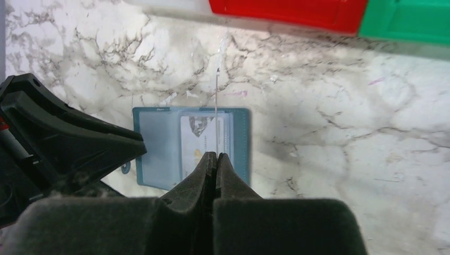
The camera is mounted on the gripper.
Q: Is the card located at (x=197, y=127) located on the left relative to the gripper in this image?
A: yes
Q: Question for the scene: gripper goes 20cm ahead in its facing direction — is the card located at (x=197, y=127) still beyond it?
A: no
